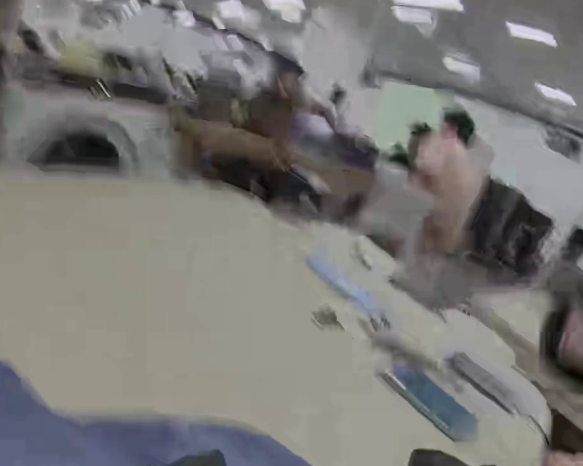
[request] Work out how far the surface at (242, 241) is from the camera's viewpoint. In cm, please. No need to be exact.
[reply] 82 cm
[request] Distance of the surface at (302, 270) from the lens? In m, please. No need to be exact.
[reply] 0.77 m
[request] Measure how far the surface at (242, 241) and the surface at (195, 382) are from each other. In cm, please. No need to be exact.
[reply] 49 cm
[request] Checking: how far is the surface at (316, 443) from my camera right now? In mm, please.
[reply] 317 mm
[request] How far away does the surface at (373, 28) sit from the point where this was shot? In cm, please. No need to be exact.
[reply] 639 cm
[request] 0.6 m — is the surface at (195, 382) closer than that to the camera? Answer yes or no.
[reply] yes
